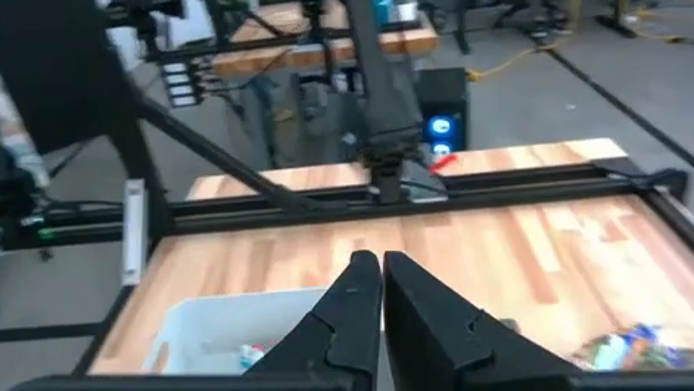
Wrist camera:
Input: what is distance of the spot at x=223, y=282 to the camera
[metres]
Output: Depth: 0.65 meters.
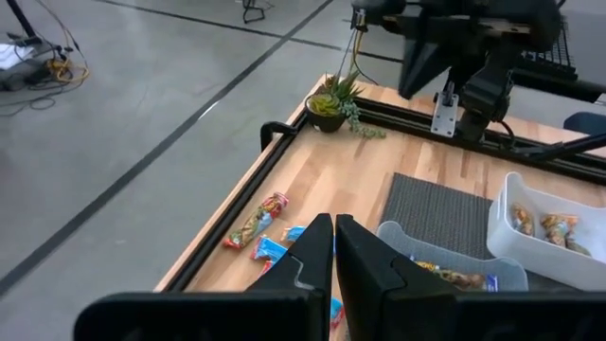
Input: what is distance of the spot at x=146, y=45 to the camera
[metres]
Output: Depth: 2.91 meters.
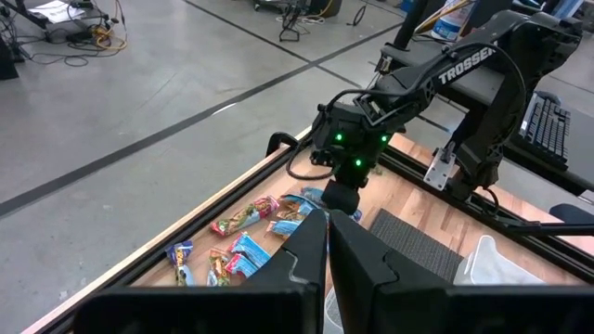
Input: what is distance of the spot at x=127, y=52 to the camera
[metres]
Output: Depth: 2.59 meters.
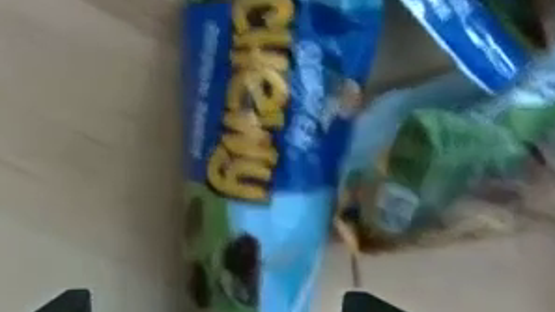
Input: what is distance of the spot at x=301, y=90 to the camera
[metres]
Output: Depth: 0.10 meters.
